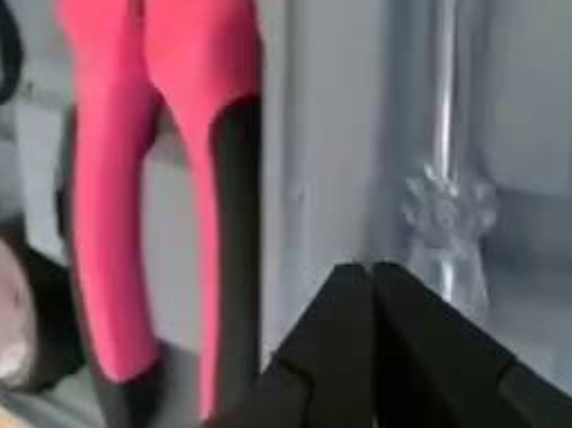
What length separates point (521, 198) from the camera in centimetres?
10.9

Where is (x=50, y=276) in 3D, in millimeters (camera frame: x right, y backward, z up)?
(-58, -182, -15)

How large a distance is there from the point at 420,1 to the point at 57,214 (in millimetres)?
100

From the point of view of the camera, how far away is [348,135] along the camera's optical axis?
0.378 ft

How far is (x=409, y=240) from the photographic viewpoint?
116mm

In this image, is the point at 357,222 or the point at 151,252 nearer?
the point at 357,222

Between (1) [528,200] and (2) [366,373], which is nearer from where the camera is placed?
(2) [366,373]

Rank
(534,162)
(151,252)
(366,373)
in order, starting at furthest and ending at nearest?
(151,252) → (534,162) → (366,373)

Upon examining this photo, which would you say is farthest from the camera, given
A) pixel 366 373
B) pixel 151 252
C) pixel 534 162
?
pixel 151 252

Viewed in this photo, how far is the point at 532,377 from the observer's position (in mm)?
72

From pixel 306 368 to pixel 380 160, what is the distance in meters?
0.048

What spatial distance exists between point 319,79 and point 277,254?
34mm

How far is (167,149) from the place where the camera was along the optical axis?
15.0cm

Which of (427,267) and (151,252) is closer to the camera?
(427,267)

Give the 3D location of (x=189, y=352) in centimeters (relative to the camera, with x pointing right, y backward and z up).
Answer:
(-2.1, -16.6, -3.1)

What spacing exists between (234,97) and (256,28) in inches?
0.51

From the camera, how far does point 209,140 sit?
0.133 m

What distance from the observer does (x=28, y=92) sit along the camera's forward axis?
167mm

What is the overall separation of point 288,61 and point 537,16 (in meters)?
0.040

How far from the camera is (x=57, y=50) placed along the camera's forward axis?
0.160m

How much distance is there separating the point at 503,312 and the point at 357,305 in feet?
0.126

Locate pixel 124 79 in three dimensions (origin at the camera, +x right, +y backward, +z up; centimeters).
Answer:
(-3.1, -14.3, 2.7)

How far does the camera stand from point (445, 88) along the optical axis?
10.6cm
